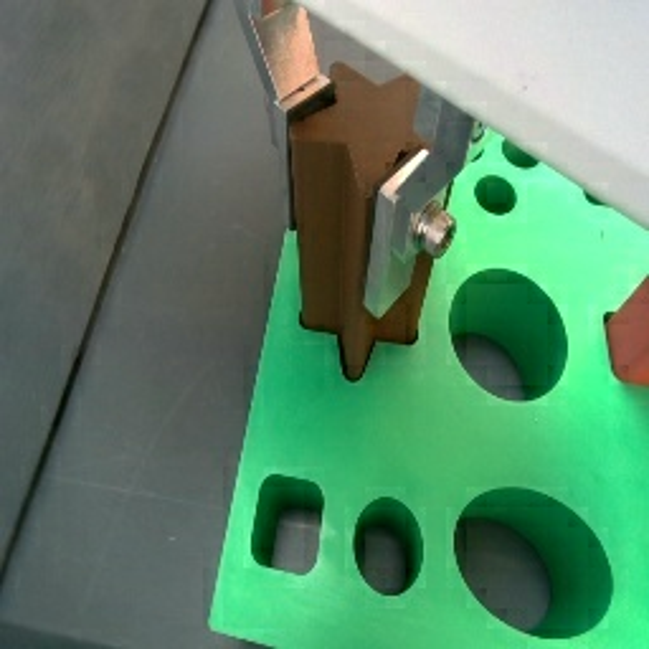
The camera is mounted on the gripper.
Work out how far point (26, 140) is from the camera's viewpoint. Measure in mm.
247mm
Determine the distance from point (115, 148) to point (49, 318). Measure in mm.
108mm
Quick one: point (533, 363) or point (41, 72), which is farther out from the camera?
point (41, 72)
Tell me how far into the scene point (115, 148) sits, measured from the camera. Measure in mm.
288mm
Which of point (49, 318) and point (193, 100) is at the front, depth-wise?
point (49, 318)
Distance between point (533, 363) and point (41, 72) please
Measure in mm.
333mm
